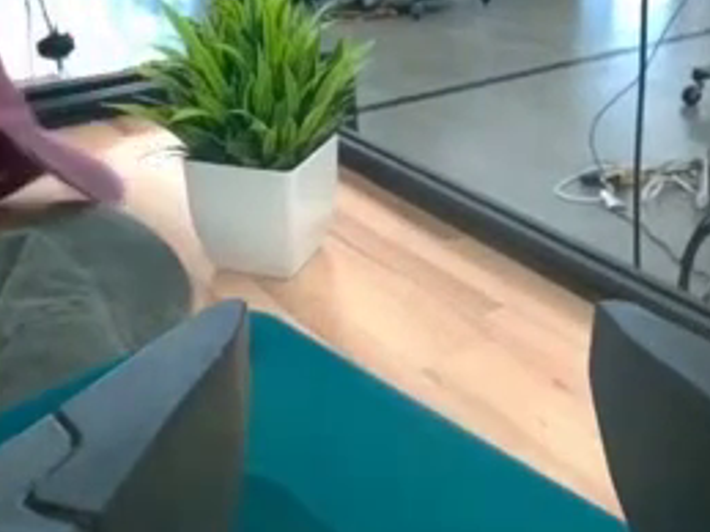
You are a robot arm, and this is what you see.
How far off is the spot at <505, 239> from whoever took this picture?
Looks like 51.2 cm.
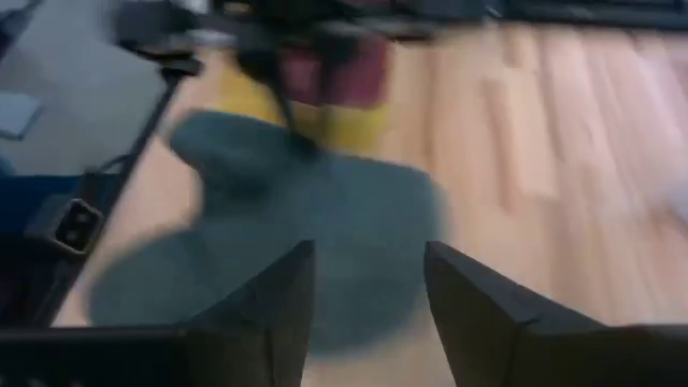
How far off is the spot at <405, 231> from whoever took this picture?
Looks like 34.6 cm.
